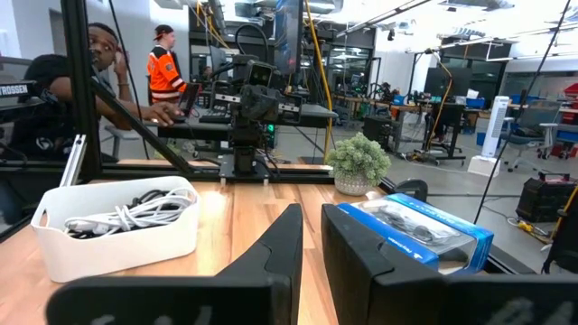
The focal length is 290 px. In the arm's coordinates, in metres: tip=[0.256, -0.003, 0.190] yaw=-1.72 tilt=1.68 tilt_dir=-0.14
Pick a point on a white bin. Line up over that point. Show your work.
White bin: pixel (105, 254)
Going straight down, the gripper lands: below the picture
Error right in the picture ≈ -0.230 m
Error up in the picture ≈ 0.233 m
Picture right, in the arm's axes = (cos(yaw), sin(yaw)) = (cos(-1.72), sin(-1.72)) = (-0.149, -0.989)
Picture up, in the arm's axes = (-sin(yaw), cos(yaw)) = (0.989, -0.149)
Move = error right · picture right + error up · picture up = -0.230 · (-0.149, -0.989) + 0.233 · (0.989, -0.149) = (0.265, 0.193) m
New position = tip + move = (0.256, -0.003) + (0.265, 0.193) = (0.521, 0.190) m
Distance to move = √(0.265² + 0.193²) = 0.328 m
Lined up before the move (within 0.02 m)? 0.328 ≥ 0.02, so no
